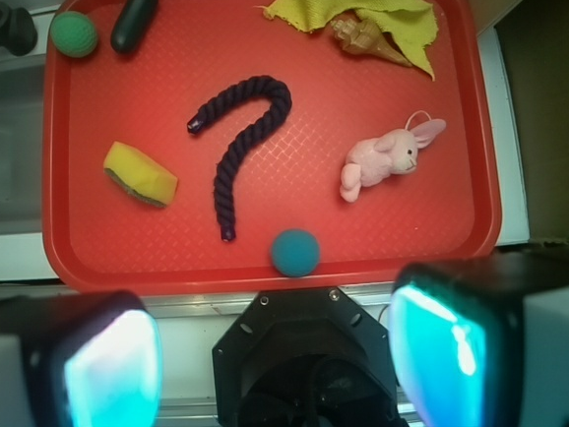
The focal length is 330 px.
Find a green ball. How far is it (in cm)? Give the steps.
Location: (72, 33)
Edges: (50, 34), (97, 34)
Size in pixels = 97 - 50 = 47 px
Actual size ≈ 4.1 cm
Distance from the camera = focal length * actual size / size in pixels = 330 * 4.1 / 47 = 28.8 cm
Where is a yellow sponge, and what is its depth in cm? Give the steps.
Location: (140, 175)
Edges: (107, 152), (172, 199)
Size in pixels = sqrt((172 - 107)^2 + (199 - 152)^2) = 80 px
Actual size ≈ 6.6 cm
Distance from the camera = focal length * actual size / size in pixels = 330 * 6.6 / 80 = 27.2 cm
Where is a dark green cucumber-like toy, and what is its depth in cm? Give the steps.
Location: (133, 17)
Edges: (120, 12), (148, 26)
Size in pixels = sqrt((148 - 120)^2 + (26 - 12)^2) = 31 px
Actual size ≈ 2.8 cm
Distance from the camera = focal length * actual size / size in pixels = 330 * 2.8 / 31 = 29.8 cm
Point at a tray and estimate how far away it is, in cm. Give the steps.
Location: (87, 241)
Edges: (44, 140), (487, 115)
Size in pixels = sqrt((487 - 44)^2 + (140 - 115)^2) = 444 px
Actual size ≈ 40.4 cm
Distance from the camera = focal length * actual size / size in pixels = 330 * 40.4 / 444 = 30.0 cm
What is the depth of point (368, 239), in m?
0.293
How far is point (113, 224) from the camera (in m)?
0.289
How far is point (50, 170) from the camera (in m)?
0.281
